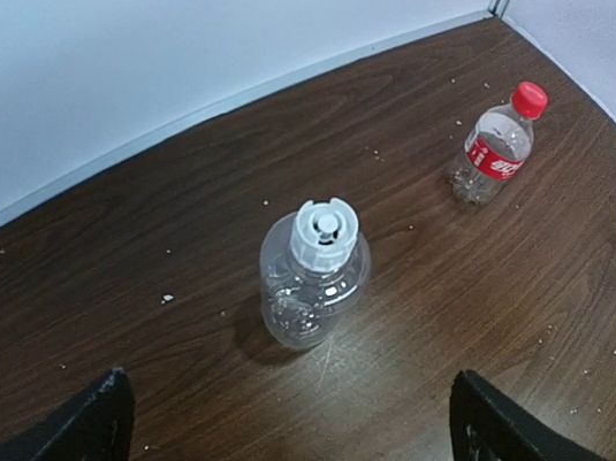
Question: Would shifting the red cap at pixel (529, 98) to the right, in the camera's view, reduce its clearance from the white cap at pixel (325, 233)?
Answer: No

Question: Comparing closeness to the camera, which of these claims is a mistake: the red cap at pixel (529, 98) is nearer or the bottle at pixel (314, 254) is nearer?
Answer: The red cap is nearer

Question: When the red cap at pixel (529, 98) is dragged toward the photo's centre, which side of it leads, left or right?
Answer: Left

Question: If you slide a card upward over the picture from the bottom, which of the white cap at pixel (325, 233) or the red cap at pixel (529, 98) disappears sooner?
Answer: The white cap

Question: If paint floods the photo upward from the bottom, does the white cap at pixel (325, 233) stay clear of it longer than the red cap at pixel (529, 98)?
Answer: No

